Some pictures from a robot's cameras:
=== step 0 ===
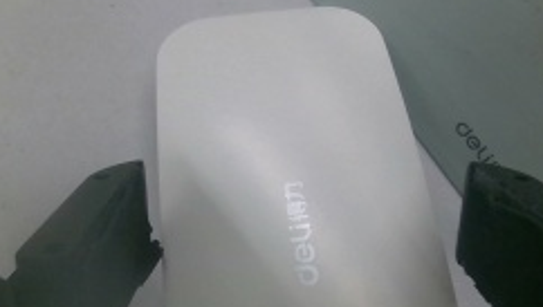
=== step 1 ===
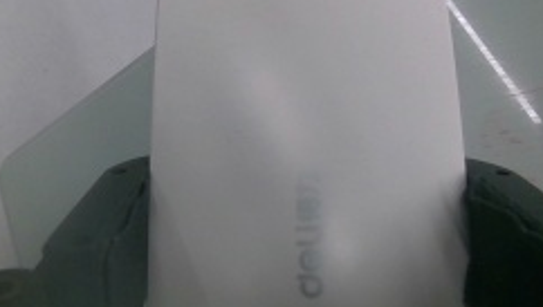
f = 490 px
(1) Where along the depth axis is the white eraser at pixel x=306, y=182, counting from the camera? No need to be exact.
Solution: 3 inches
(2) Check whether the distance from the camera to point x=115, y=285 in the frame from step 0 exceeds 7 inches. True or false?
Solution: false
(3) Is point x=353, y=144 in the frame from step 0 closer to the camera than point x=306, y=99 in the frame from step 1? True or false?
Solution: false
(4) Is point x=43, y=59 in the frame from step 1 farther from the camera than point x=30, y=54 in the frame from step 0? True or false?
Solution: true
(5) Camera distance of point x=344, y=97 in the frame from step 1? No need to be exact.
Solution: 4 inches
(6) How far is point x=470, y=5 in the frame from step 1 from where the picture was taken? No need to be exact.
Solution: 5 inches
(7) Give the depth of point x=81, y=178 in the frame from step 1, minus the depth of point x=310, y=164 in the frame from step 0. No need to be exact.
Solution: 2 inches
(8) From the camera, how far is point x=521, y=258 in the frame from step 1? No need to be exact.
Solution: 3 inches
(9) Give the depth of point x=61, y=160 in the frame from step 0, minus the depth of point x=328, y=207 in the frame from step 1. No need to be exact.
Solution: 2 inches
